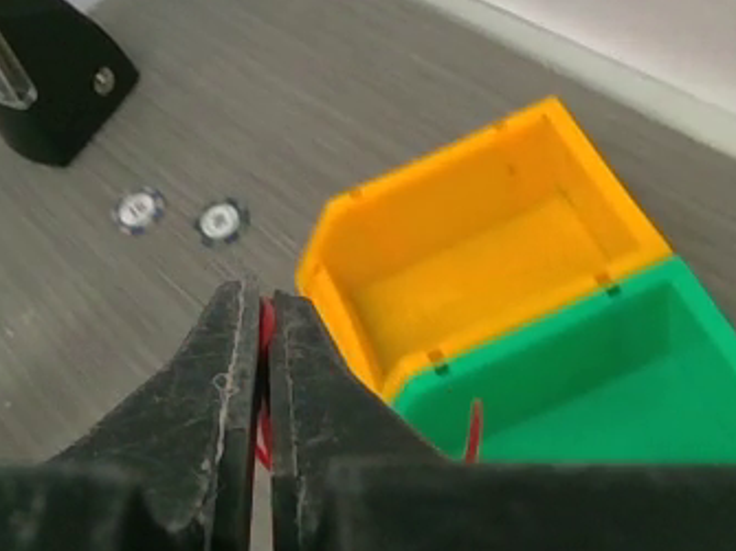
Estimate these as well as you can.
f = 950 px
### How far is the spot at pixel 664,86 beyond the spot at pixel 666,255 as seen from the camera? Tell me briefly.
About 15.4 centimeters further away.

### The spot at pixel 695,358 or the spot at pixel 53,383, farther from camera? Answer in a sentence.
The spot at pixel 53,383 is deeper.

### ok so the spot at pixel 266,128 and the spot at pixel 565,350, which one is further away from the camera in this shot
Answer in a sentence.
My answer is the spot at pixel 266,128.

### The spot at pixel 218,227 is less than 90 centimeters from camera, true?
yes

### Work out how far the spot at pixel 664,86 is from the spot at pixel 53,383. Tell me briefly.
About 44.2 centimeters.

